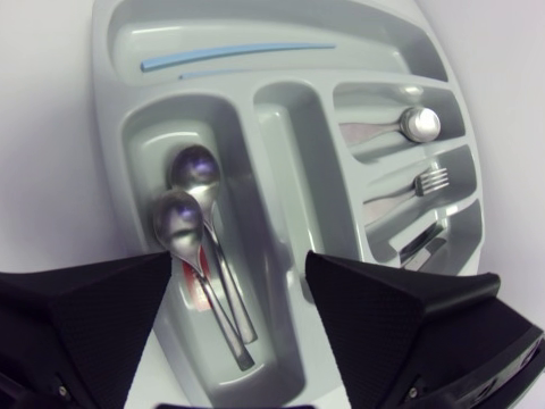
[request] How far is point [302, 332] to the thin blue stick at [231, 52]? Measure in centimeters. Round it. Say it as you would aloud.
[reply] Eighteen centimetres
[request] Between point [394, 261] and point [210, 193], which is nearer the lens?
[reply] Point [210, 193]
[request] does the thin blue stick at [231, 52] sit closer to the lens than point [125, 84] does
Return a boolean.
[reply] False
[request] Which is closer to the camera if you compare point [240, 213] and point [170, 244]?
[reply] Point [170, 244]
